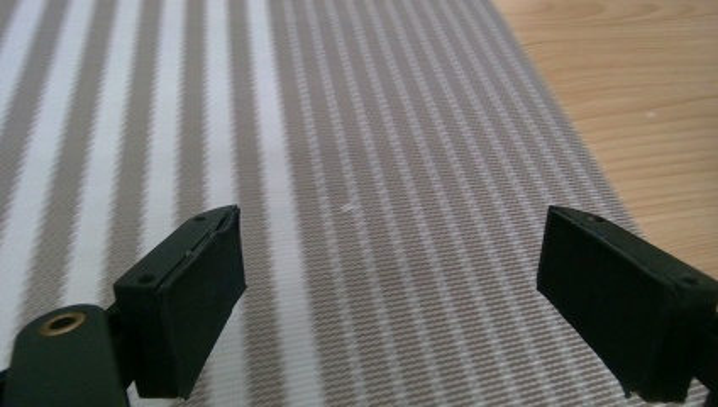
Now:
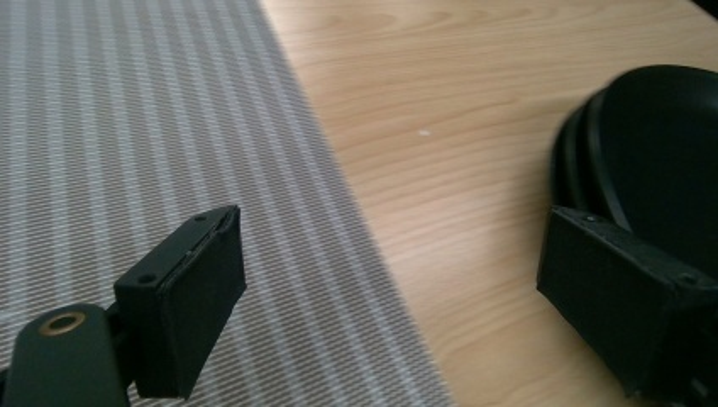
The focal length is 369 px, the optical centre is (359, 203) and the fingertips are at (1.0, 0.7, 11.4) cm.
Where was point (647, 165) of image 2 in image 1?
out of view
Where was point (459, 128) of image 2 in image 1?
[683, 114]
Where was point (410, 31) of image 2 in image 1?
[621, 20]
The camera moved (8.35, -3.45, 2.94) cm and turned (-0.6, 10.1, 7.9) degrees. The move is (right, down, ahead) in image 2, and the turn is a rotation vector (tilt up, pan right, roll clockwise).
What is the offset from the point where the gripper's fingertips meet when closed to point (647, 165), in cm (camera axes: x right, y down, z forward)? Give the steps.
Match in image 1: out of view, so can't triangulate
Depth ≈ 19.3 cm
Right of the camera ≈ 15.3 cm
Down from the camera ≈ -2.0 cm
Offset = (right, down, depth) - fingertips = (15.3, -2.0, 19.3) - (1.0, 0.7, 11.4) = (14.3, -2.7, 7.9) cm
Would closing now pinch that exact spot? no
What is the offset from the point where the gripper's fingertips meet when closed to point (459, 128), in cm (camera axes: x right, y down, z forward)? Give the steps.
Match in image 1: (683, 114)
Lens distortion: small
Corrected for the turn = (683, 114) rotated by (0.6, -10.1, -7.9) degrees = (570, 86)
Parallax in x = 570 - 459 = 111 px
Pixels from centre = 570 - 359 = 211 px
Depth = (focal length · move right - pixels from centre · move ahead) / parallax = (369 · 8.35 - 211 · 2.94) / 111 = (3081.15 - 620.34) / 111 = 2460.81 / 111 = 22.2 cm
Right of the camera = (x - centre x) · depth / focal length = (459 - 359) · 22.2 / 369 = 6.0 cm
Down from the camera = (y - centre y) · depth / focal length = (128 - 203) · 22.2 / 369 = -4.5 cm
Offset = (right, down, depth) - fingertips = (6.0, -4.5, 22.2) - (1.0, 0.7, 11.4) = (5.0, -5.2, 10.8) cm
Would closing now pinch that exact spot? no
